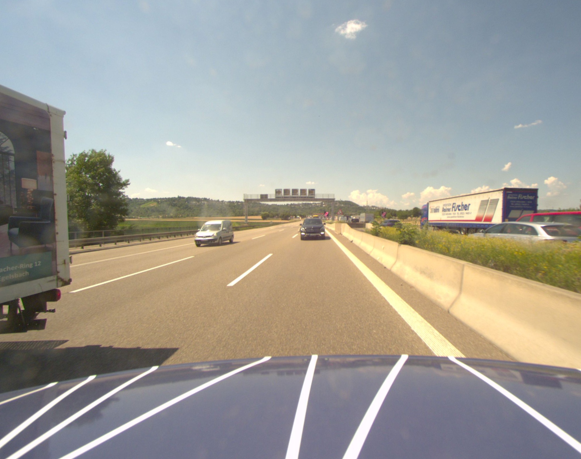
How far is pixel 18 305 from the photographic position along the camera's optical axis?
3.17m

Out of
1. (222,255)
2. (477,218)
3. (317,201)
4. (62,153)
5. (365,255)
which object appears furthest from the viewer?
(317,201)

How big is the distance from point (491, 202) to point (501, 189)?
4.62 ft

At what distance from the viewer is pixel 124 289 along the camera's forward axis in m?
7.49

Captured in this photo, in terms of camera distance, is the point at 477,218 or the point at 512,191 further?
the point at 477,218

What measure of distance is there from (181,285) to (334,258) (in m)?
5.93

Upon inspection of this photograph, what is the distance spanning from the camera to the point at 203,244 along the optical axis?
1805cm

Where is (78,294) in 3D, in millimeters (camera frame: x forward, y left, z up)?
(3907, 2820, -862)

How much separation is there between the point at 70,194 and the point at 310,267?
6.93 metres

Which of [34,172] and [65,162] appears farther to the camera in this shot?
[65,162]

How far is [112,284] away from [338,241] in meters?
14.0

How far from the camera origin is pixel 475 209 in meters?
22.3

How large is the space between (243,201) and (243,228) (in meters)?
11.2

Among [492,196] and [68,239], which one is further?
[492,196]

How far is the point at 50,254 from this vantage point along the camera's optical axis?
3.53 metres

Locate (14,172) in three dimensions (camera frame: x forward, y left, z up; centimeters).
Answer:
(315, 294, 62)

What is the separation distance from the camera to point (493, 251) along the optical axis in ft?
15.5

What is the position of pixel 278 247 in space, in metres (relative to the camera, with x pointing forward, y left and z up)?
(16.55, 0.63, -1.11)

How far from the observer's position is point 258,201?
62.1m

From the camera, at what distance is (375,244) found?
10.5m

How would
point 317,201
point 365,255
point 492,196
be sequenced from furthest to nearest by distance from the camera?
point 317,201
point 492,196
point 365,255

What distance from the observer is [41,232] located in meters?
3.41

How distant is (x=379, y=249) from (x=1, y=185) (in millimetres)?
9322
